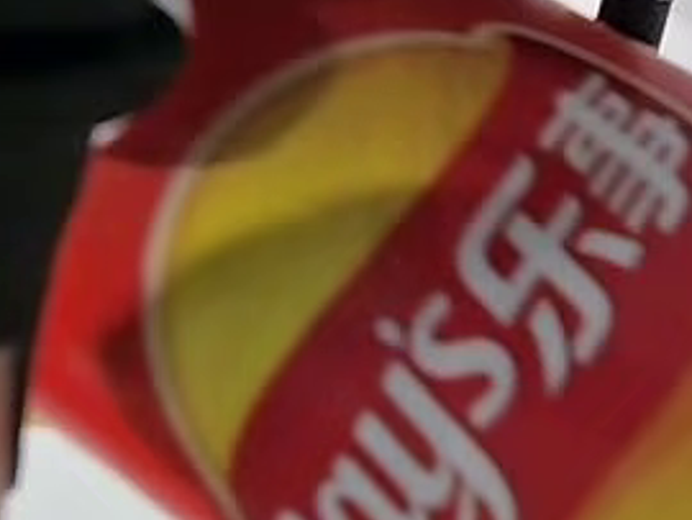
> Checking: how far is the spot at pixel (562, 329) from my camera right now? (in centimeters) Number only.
7.4
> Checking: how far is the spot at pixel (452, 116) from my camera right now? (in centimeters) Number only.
8.0
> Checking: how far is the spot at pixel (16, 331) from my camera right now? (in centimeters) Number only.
6.4
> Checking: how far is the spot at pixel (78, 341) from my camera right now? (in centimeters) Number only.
8.3
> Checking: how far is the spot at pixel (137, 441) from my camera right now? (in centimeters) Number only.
8.3
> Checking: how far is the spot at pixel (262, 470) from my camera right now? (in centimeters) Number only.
7.9
